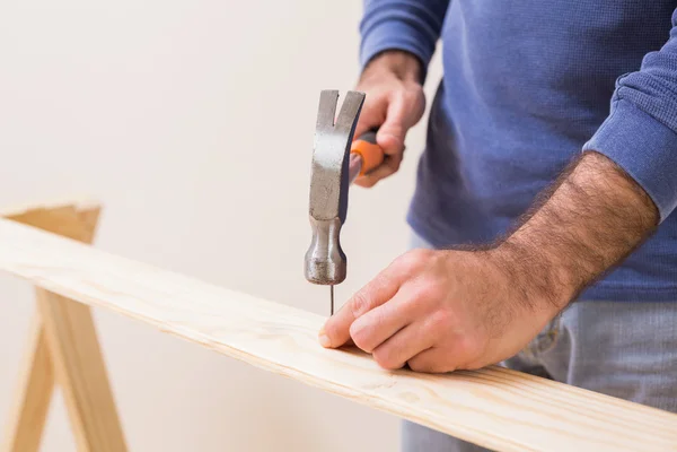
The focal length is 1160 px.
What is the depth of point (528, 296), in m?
0.707
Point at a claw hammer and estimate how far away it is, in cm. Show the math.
Position in the image: (336, 183)
Endpoints: (332, 314), (348, 93)
Span in pixels = √((348 − 332)² + (314 − 93)²) = 222 px
Physical span ≈ 14.5 cm
Depth = focal length × physical span ÷ span in pixels = 1160 × 14.5 ÷ 222 = 75.8 cm
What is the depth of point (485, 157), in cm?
91.9
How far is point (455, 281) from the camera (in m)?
0.695
